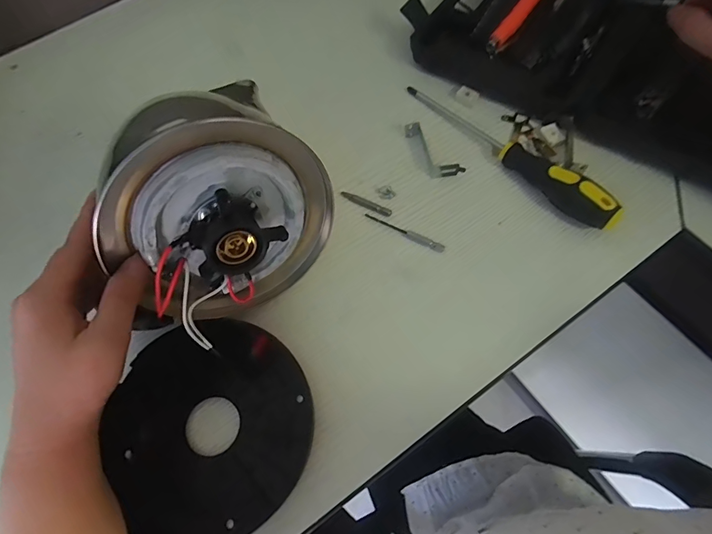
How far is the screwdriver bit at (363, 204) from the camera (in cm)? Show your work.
Edges: (340, 192), (391, 214)
Actual span ≈ 4.8 cm
Span in the image = sqrt((391 - 340)^2 + (214 - 192)^2) = 56 px
Focal length ≈ 420 px
Depth = focal length * actual span / span in the image = 420 * 4.8 / 56 = 36.0 cm
